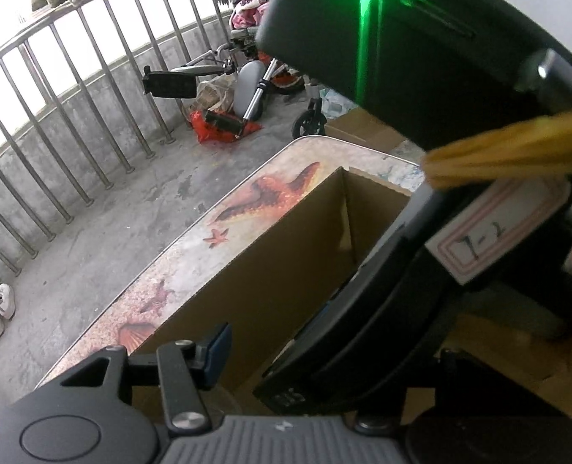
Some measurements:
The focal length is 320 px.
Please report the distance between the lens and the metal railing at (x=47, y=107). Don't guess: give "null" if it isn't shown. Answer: Approximately 115 cm.
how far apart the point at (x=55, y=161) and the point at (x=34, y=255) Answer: Roughly 54 cm in a straight line.
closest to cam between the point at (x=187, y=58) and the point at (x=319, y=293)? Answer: Going with the point at (x=319, y=293).
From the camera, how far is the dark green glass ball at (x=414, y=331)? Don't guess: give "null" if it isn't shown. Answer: null
